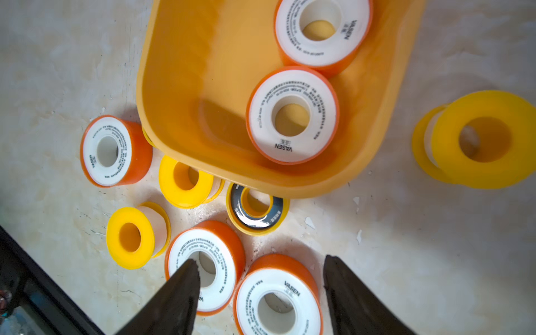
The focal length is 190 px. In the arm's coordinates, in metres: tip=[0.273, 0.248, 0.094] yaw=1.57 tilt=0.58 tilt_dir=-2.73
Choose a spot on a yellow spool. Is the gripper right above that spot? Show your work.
Yellow spool: at (136, 232)
Where the gripper would land: (285, 226)
Gap right in the picture ≈ -0.152 m
Gap up in the picture ≈ -0.012 m
Picture right, in the arm's axes = (cos(yaw), sin(yaw)) = (cos(1.57), sin(1.57)) = (0.001, 1.000)
Picture up, in the arm's axes = (-sin(yaw), cos(yaw)) = (-1.000, 0.001)
Move = gap right * picture right + gap up * picture up = -0.152 * (0.001, 1.000) + (-0.012) * (-1.000, 0.001) = (0.012, -0.152) m
Target = tip + move = (0.273, 0.248) + (0.012, -0.152) = (0.285, 0.096) m
Distance to move = sqrt(0.012^2 + (-0.152)^2) = 0.152 m
Lined up (within 0.02 m)? 0.152 >= 0.02, so no
